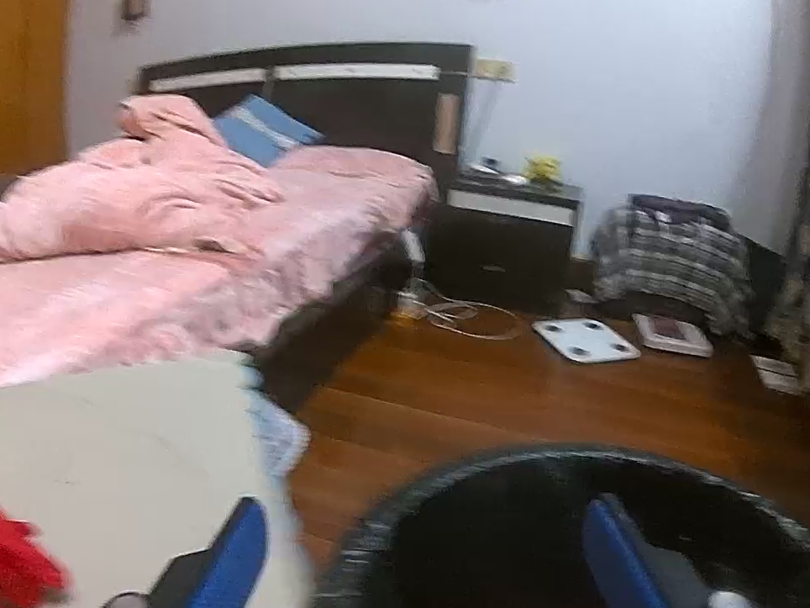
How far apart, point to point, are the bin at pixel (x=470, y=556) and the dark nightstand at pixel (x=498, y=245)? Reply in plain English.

The vector from the bin at pixel (x=470, y=556) to the dark nightstand at pixel (x=498, y=245) has a length of 64.9 inches.

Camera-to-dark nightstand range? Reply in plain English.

The estimated depth of the dark nightstand from the camera is 73.7 inches.

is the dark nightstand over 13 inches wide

yep

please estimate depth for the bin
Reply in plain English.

The photo places the bin at a depth of 13.7 inches.

